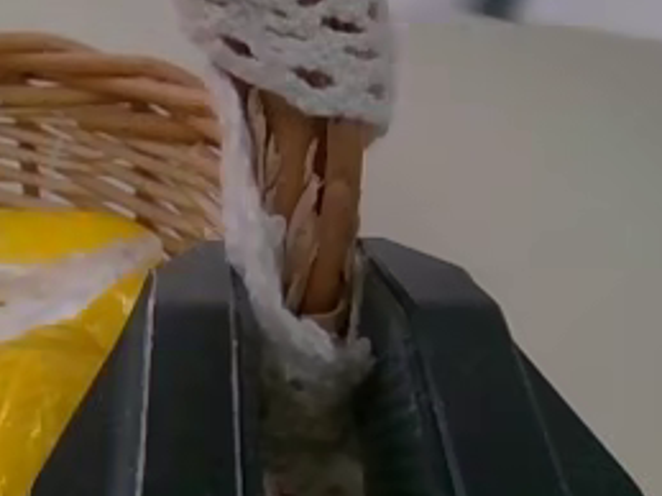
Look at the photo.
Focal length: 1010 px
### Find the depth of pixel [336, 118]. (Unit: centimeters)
Its depth is about 8.0 cm.

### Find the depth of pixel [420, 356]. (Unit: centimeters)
Its depth is about 7.5 cm.

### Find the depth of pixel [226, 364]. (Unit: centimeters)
Its depth is about 7.0 cm.

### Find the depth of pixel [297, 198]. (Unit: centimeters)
Its depth is about 8.1 cm.

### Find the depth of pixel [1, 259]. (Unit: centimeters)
Its depth is about 21.8 cm.

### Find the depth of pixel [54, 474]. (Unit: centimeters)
Its depth is about 6.5 cm.

